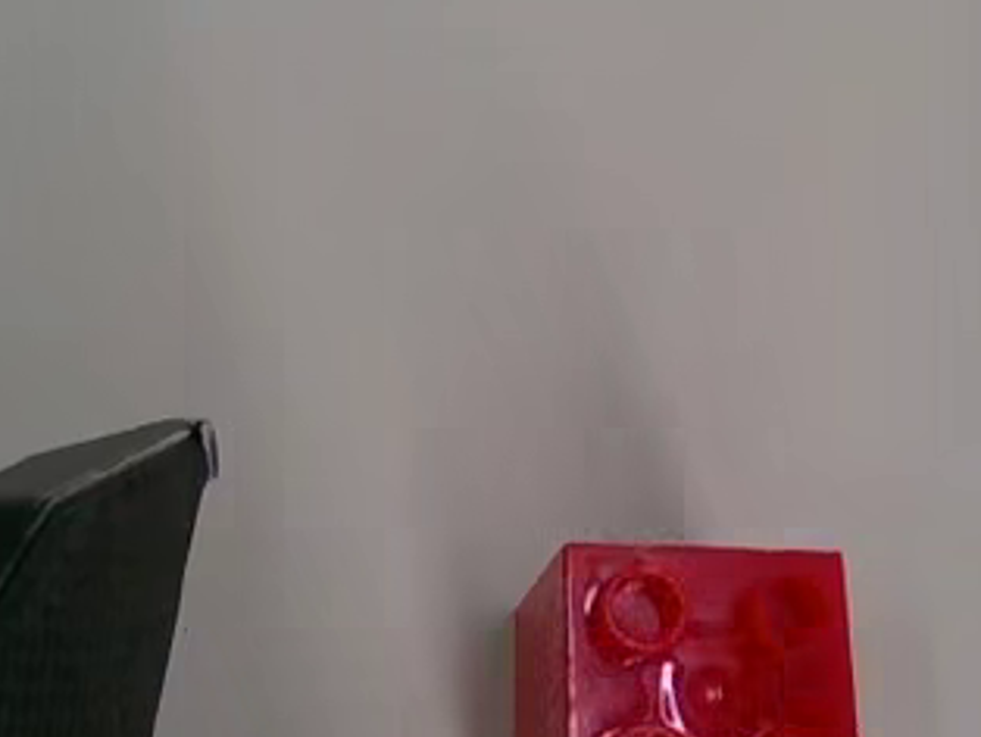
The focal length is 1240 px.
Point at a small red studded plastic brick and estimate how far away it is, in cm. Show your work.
Position in the image: (685, 672)
Edges: (517, 699), (854, 699)
Size in the image = 854 − 517 = 337 px
Physical size ≈ 3.6 cm
Depth = focal length × physical size ÷ size in the image = 1240 × 3.6 ÷ 337 = 13.2 cm
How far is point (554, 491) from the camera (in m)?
0.158
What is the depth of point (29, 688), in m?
0.068
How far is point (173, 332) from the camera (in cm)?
15.8
